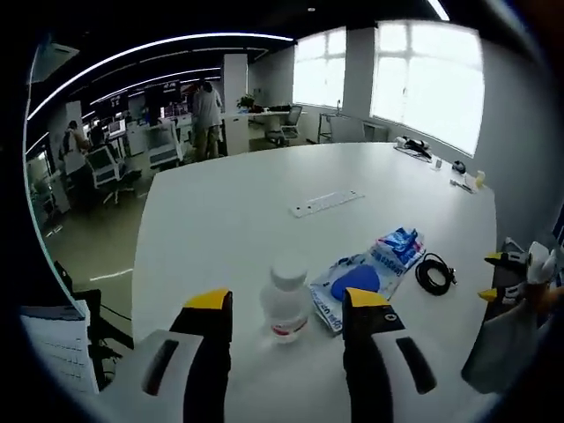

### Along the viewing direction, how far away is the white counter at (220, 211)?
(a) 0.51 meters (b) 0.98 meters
(a)

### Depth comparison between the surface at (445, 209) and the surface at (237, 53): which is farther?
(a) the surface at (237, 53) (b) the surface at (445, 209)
(a)

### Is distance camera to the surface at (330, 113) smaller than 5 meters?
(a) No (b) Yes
(b)

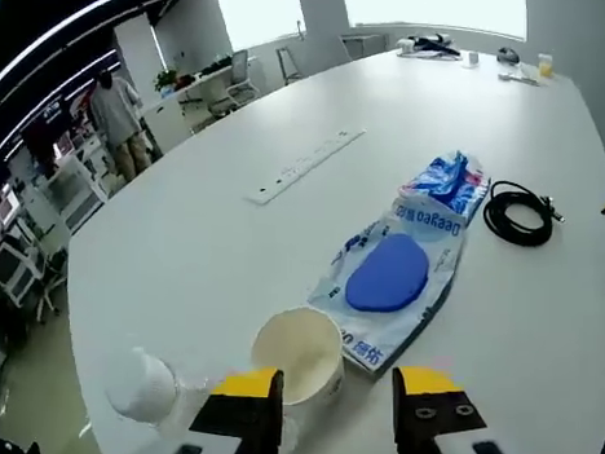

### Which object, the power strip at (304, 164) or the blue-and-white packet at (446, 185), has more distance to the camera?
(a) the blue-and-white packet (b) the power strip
(b)

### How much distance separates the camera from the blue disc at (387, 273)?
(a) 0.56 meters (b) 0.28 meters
(b)

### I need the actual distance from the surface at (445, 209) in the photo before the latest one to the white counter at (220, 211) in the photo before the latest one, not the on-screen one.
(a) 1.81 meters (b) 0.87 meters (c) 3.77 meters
(b)

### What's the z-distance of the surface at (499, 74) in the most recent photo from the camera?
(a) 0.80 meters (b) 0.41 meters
(a)

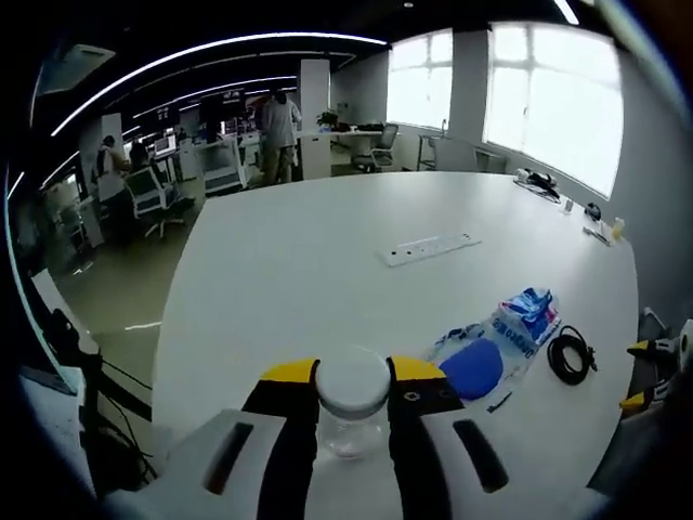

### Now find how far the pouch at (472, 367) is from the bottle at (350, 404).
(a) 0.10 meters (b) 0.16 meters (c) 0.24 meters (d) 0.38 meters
(c)

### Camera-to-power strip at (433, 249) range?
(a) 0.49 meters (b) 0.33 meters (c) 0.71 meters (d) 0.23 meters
(a)

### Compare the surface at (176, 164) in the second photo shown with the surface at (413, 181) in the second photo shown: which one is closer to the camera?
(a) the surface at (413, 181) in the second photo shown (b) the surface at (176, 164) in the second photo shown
(a)

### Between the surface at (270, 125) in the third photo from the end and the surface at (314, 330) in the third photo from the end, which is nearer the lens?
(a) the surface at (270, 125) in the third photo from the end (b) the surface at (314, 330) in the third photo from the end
(b)

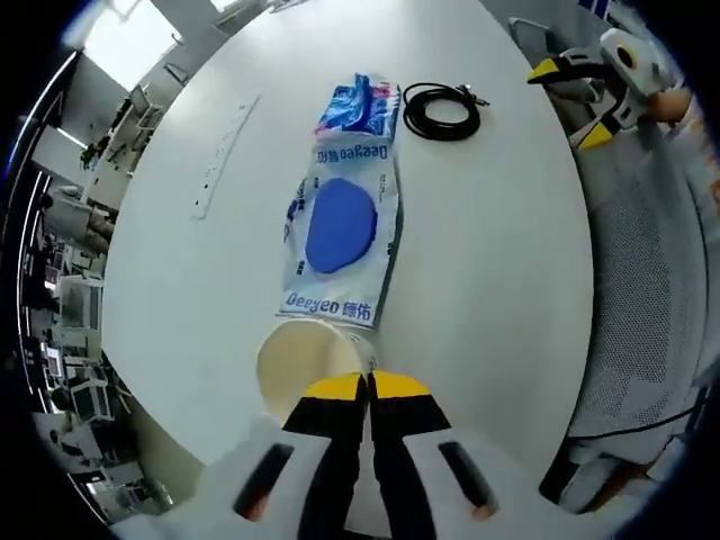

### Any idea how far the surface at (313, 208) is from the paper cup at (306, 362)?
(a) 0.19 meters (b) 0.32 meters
(a)

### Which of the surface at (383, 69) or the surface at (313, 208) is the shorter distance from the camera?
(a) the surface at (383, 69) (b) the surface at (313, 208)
(b)

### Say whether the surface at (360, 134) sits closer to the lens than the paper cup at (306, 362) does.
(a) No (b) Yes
(a)

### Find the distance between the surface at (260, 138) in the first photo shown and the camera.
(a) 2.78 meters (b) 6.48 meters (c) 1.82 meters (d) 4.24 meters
(d)

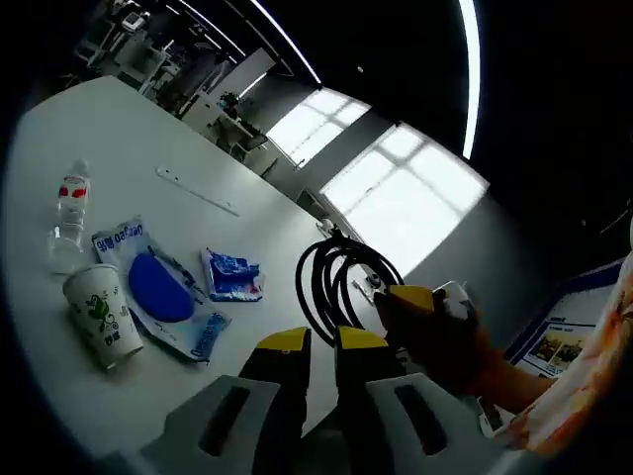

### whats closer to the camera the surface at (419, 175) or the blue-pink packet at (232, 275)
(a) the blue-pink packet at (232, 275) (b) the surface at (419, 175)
(a)

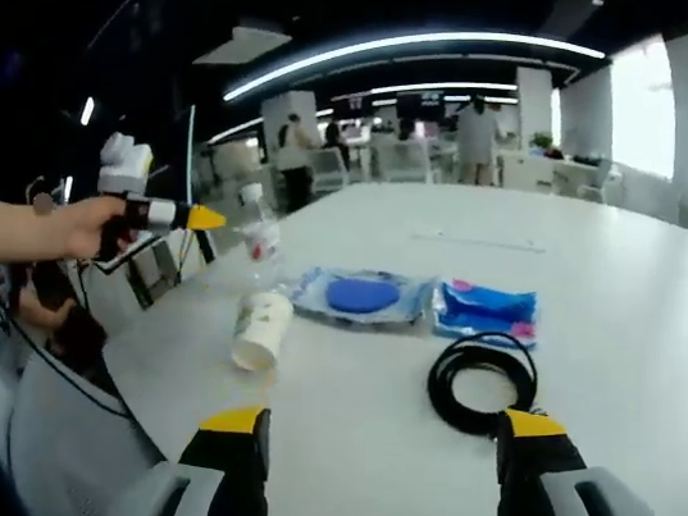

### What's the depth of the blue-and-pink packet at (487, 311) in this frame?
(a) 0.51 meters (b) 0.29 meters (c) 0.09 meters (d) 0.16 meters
(b)

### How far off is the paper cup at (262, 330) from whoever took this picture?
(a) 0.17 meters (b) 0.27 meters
(b)

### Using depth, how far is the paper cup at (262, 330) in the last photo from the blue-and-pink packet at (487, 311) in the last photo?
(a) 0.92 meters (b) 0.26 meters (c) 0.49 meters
(b)

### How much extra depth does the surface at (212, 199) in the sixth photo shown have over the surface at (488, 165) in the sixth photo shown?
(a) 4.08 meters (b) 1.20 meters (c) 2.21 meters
(c)

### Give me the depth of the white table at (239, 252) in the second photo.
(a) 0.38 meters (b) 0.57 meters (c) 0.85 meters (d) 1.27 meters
(a)

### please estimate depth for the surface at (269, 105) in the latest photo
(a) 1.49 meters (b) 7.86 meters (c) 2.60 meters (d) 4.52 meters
(d)

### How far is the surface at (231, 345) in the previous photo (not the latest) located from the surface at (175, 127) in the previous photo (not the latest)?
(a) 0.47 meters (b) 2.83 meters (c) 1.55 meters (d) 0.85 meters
(d)

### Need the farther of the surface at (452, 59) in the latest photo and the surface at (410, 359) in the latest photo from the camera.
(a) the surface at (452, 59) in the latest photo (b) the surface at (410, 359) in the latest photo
(a)

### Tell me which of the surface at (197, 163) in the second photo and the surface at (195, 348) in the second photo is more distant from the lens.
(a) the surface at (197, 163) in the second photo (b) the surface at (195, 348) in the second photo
(a)

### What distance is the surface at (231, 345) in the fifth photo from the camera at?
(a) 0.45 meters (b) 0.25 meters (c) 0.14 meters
(b)

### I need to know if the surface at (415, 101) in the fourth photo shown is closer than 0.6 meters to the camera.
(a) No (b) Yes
(b)

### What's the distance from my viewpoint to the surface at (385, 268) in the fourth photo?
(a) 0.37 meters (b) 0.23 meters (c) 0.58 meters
(b)

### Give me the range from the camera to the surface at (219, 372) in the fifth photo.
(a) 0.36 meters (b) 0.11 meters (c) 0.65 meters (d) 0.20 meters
(d)

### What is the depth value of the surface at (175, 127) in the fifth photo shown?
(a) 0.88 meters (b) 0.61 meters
(b)

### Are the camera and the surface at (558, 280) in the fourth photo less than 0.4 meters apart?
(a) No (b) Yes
(b)

